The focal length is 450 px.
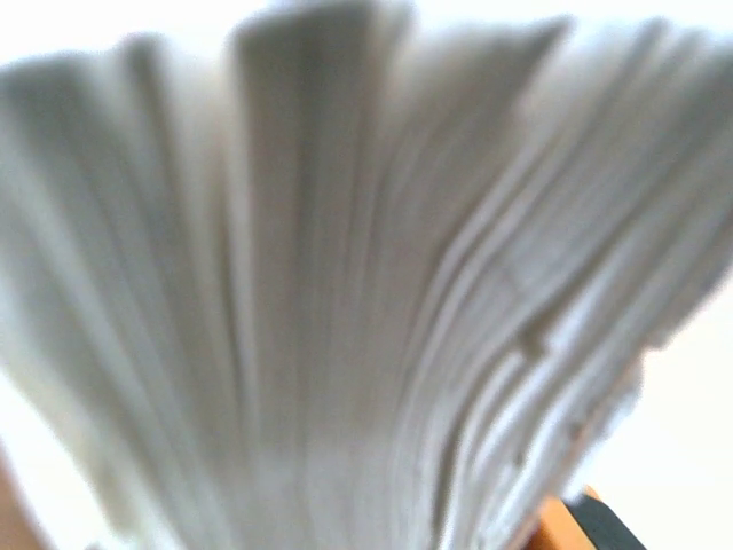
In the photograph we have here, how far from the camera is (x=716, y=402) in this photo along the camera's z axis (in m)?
0.248

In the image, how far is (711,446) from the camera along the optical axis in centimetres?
23.9

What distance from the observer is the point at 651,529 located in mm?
235

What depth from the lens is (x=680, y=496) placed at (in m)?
0.235

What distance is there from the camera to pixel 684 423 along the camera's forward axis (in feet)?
0.829

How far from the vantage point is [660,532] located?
9.13 inches

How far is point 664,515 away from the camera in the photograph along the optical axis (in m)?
0.234
